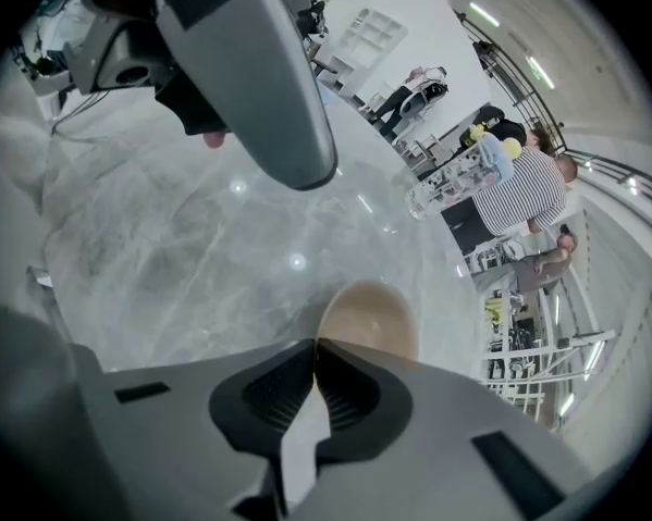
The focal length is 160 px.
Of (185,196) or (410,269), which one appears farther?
(410,269)

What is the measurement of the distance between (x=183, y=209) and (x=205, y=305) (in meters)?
0.09

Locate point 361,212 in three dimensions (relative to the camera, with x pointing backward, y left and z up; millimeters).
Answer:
(-236, -54, 71)

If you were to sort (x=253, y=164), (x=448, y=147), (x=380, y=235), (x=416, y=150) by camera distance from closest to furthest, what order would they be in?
(x=253, y=164) → (x=380, y=235) → (x=416, y=150) → (x=448, y=147)

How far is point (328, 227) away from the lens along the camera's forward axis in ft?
0.63

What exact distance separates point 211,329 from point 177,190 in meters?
0.13

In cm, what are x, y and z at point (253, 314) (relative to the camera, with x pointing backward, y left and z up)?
(-12.6, 6.0, -4.6)

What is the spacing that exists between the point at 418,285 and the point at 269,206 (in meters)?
0.26

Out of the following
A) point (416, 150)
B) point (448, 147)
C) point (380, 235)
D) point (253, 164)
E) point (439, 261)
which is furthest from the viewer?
point (448, 147)

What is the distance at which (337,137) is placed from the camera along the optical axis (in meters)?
0.28

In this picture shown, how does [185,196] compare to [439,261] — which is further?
[439,261]

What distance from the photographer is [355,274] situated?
0.635 ft

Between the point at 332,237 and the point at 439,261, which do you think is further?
the point at 439,261

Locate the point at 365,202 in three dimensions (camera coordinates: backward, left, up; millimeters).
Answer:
(-248, -63, 91)

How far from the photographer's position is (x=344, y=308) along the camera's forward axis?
0.14m

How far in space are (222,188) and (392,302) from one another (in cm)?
19.7

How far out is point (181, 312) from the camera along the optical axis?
0.10m

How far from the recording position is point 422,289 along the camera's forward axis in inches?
10.46

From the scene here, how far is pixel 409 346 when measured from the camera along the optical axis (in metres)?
0.14

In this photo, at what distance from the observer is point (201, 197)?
0.413ft

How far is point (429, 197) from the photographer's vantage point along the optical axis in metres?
0.28

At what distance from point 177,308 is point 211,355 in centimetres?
4.4

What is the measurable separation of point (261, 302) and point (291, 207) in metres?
0.11
